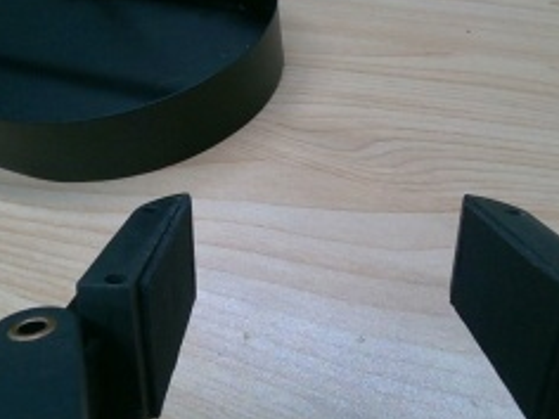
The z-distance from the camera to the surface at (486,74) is 23 cm.
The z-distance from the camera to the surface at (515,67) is 23 cm.
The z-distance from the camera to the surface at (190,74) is 25 cm.
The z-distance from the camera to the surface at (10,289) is 17 cm.
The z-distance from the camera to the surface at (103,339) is 7 cm.
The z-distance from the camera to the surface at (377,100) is 22 cm.
